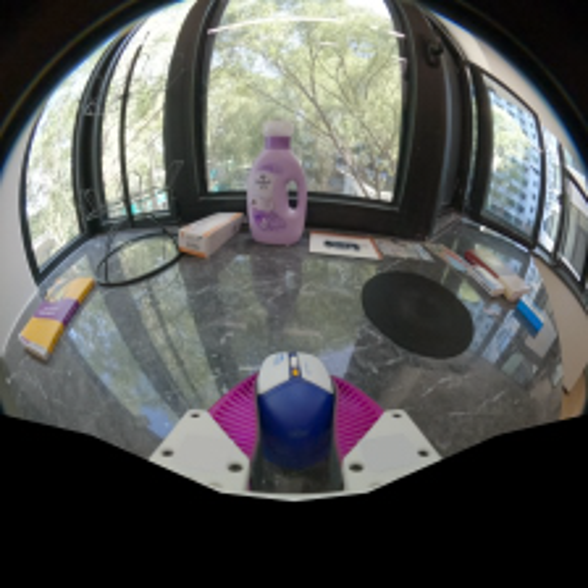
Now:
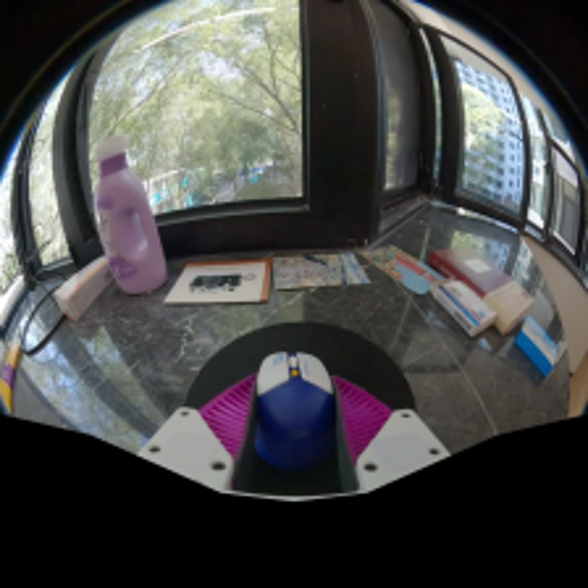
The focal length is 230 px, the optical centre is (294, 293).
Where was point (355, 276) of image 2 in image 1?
[425, 256]
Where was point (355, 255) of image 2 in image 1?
[421, 245]
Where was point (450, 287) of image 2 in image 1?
[477, 270]
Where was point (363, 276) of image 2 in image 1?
[429, 257]
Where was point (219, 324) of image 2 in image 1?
[359, 267]
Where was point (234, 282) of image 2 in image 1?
[355, 246]
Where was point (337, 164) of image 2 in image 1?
[419, 185]
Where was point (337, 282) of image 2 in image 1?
[416, 257]
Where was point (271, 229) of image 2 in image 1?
[372, 218]
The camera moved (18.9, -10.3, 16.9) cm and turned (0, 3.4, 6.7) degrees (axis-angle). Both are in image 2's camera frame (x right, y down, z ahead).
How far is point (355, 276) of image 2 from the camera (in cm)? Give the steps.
Match in image 1: (425, 256)
Lens distortion: too large to triangulate
Estimated depth: about 35.7 cm
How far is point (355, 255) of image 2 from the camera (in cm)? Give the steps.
Match in image 1: (421, 245)
Lens distortion: too large to triangulate
Estimated depth: about 41.3 cm
